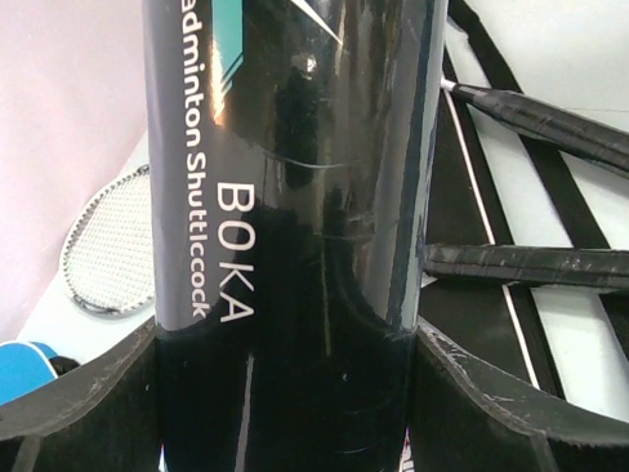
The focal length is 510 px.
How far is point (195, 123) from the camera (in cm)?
9.2
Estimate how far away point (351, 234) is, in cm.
9.4
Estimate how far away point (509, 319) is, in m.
0.32
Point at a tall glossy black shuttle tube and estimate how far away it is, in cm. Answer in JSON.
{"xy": [294, 62], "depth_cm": 8.5}
